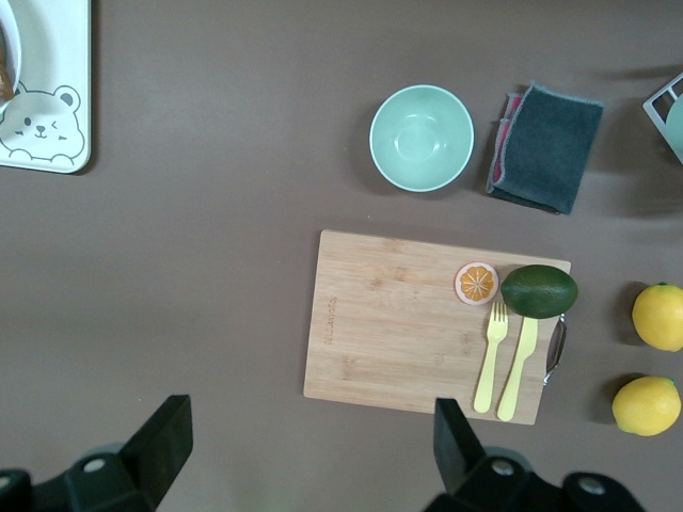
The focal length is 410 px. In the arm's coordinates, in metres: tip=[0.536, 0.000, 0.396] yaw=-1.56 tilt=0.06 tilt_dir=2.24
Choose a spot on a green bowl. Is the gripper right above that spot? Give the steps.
Green bowl: at (421, 130)
Going straight down, the gripper lands at: (346, 258)
Gap right in the picture ≈ 0.095 m
Gap up in the picture ≈ 0.161 m
Picture right, in the arm's axes = (cos(yaw), sin(yaw)) = (cos(-1.56), sin(-1.56)) = (0.011, -1.000)
Picture up, in the arm's axes = (-sin(yaw), cos(yaw)) = (1.000, 0.011)
Move = gap right × picture right + gap up × picture up = 0.095 × (0.011, -1.000) + 0.161 × (1.000, 0.011) = (0.162, -0.093) m
Goal = tip + move = (0.536, 0.000) + (0.162, -0.093) = (0.698, -0.093) m
Distance to move = √(0.162² + (-0.093)²) = 0.187 m
Lined up (within 0.02 m)? 0.187 ≥ 0.02, so no
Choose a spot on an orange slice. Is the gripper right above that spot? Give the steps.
Orange slice: at (475, 283)
Going straight down, the gripper lands at: (346, 258)
Gap right in the picture ≈ 0.168 m
Gap up in the picture ≈ -0.033 m
Picture right, in the arm's axes = (cos(yaw), sin(yaw)) = (cos(-1.56), sin(-1.56)) = (0.011, -1.000)
Picture up, in the arm's axes = (-sin(yaw), cos(yaw)) = (1.000, 0.011)
Move = gap right × picture right + gap up × picture up = 0.168 × (0.011, -1.000) + (-0.033) × (1.000, 0.011) = (-0.031, -0.168) m
Goal = tip + move = (0.536, 0.000) + (-0.031, -0.168) = (0.505, -0.168) m
Distance to move = √((-0.031)² + (-0.168)²) = 0.171 m
Lined up (within 0.02 m)? 0.171 ≥ 0.02, so no
